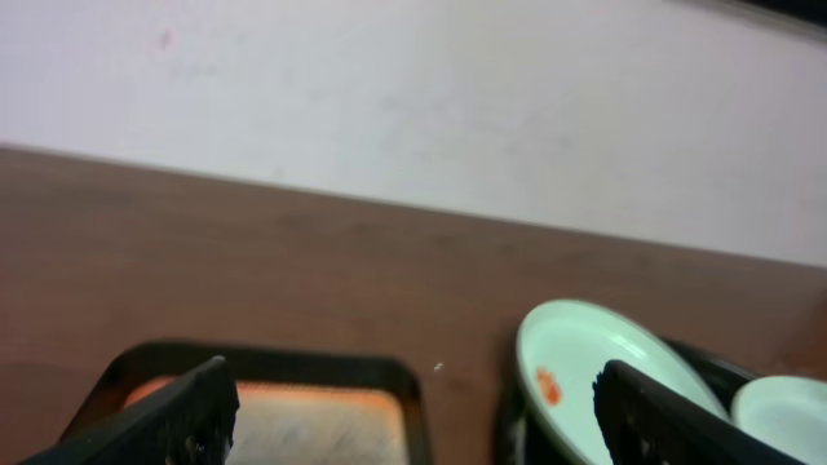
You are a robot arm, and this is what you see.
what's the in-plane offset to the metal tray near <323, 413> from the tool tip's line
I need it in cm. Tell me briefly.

Translate 6.2 cm to the left and 16.0 cm down.

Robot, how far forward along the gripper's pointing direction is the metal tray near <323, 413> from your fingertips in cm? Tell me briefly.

Around 12.8 cm to go.

